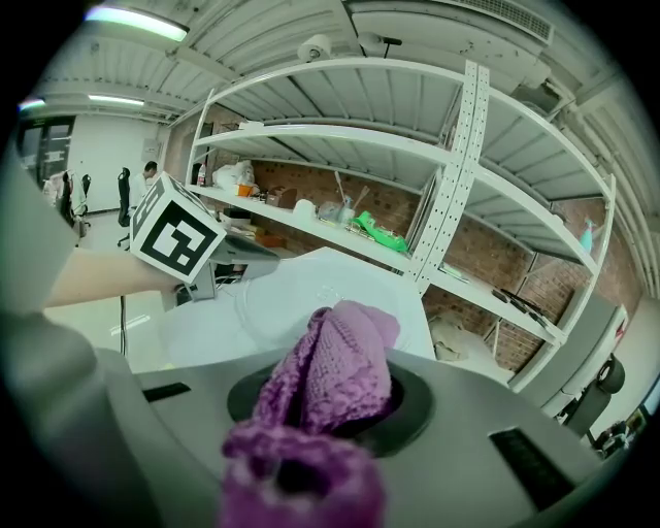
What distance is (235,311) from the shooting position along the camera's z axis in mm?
162

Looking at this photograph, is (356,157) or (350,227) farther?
(356,157)

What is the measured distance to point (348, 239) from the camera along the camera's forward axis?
608mm

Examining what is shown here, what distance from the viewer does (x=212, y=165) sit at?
1.748 metres

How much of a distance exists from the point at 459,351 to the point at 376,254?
760mm

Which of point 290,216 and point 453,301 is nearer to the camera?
point 290,216

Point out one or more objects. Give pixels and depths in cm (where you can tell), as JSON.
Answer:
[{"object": "cloth", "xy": [331, 361]}, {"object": "plate", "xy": [273, 298], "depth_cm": 20.2}]

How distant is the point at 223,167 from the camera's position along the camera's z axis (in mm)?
1203

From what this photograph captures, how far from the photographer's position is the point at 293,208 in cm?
92.0

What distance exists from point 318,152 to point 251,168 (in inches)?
31.18

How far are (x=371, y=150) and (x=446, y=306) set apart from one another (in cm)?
128.9

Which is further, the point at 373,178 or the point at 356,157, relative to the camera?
the point at 373,178

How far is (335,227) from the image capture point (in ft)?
2.249

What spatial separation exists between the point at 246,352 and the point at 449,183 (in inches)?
26.53

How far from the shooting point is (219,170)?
1177 mm

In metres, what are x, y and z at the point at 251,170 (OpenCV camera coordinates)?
(-0.787, -0.916, 1.264)

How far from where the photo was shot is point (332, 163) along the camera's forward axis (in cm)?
110.5

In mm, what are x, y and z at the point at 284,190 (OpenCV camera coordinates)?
(-282, -437, 829)
